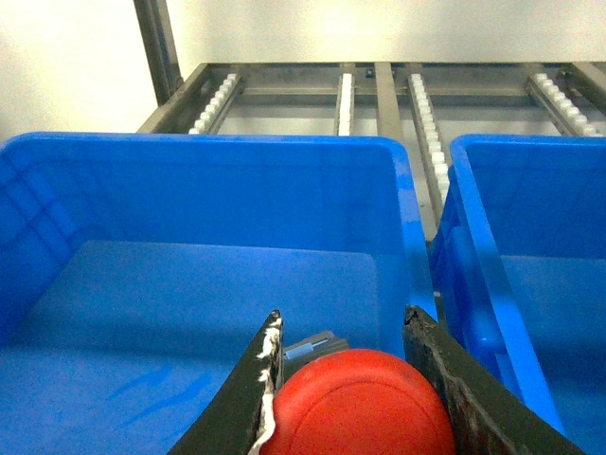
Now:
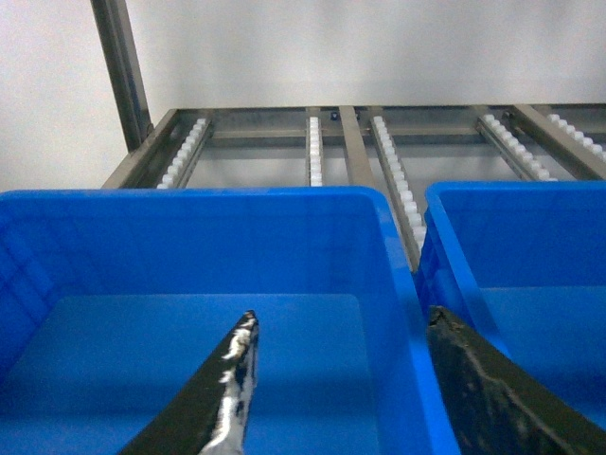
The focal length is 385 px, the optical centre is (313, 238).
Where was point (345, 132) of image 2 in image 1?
[378, 90]
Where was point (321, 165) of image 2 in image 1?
[350, 124]
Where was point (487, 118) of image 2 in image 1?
[538, 77]
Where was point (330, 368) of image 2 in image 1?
[339, 325]
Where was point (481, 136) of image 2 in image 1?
[530, 97]
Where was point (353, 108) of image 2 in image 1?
[390, 65]
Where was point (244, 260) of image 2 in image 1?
[258, 212]
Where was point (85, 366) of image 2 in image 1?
[102, 306]
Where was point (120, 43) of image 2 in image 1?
out of view
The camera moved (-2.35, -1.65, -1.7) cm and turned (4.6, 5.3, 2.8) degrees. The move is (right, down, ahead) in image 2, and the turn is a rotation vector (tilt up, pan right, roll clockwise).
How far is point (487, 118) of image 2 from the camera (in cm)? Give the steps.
Match in image 1: (538, 77)
Lens distortion: small
Corrected for the turn = (538, 77) rotated by (-4.6, -5.3, -2.8) degrees = (480, 110)
Disparity in y = 110 − 118 = -8 px, too small to triangulate
Depth ≈ 99.2 cm
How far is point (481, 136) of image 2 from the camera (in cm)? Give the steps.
Match in image 1: (530, 97)
Lens distortion: small
Corrected for the turn = (530, 97) rotated by (-4.6, -5.3, -2.8) degrees = (475, 128)
Disparity in y = 128 − 136 = -8 px, too small to triangulate
Depth ≈ 100.9 cm
